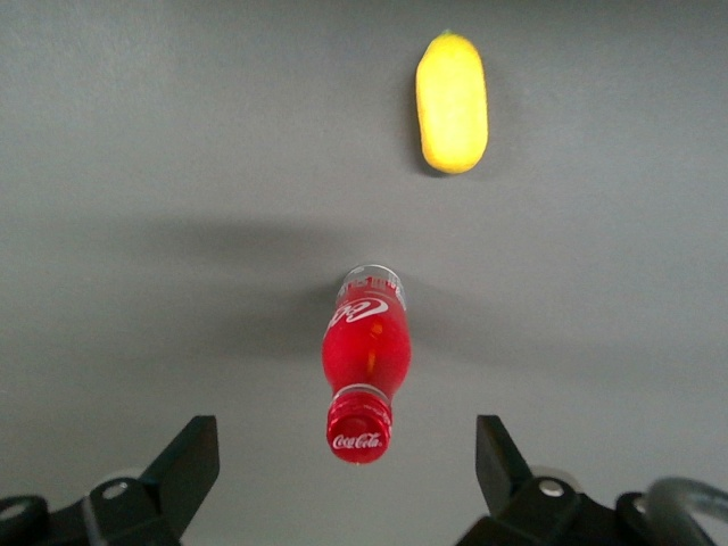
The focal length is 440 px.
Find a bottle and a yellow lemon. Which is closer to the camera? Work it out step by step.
Bottle: at (366, 355), depth ~ 21.5 cm
Yellow lemon: at (452, 102), depth ~ 26.6 cm
Compare the depths: 21.5 < 26.6
Closer: bottle
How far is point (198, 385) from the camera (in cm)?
37.7
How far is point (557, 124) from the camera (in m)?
0.315
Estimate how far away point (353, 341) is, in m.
0.224
